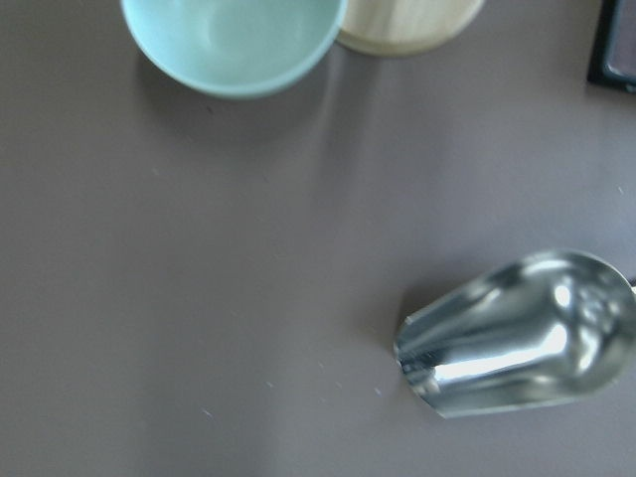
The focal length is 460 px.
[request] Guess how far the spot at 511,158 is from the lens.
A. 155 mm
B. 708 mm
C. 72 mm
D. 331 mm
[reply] D
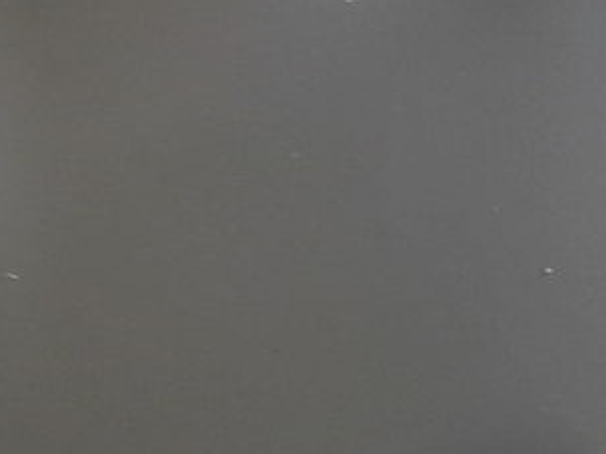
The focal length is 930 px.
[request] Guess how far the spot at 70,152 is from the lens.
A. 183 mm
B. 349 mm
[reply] B
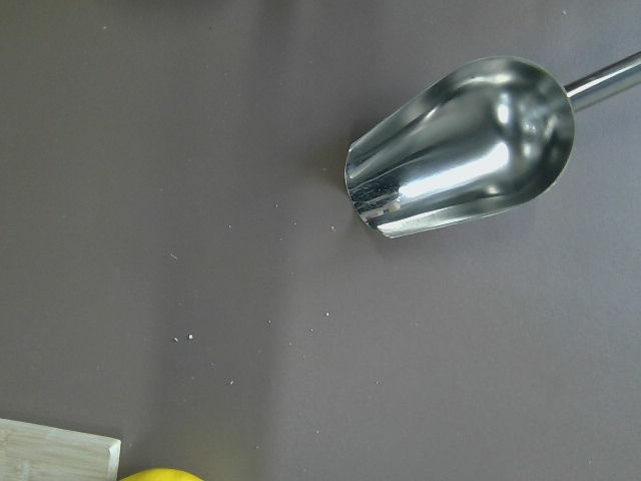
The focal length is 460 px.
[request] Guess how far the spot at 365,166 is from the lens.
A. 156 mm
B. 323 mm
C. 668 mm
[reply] B
